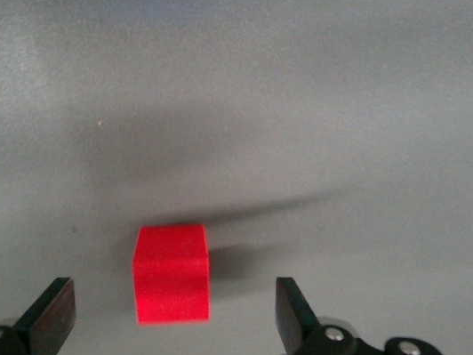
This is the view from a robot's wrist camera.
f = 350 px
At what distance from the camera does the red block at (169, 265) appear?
Looks like 15.4 centimetres.

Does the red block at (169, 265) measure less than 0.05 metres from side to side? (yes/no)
Yes.

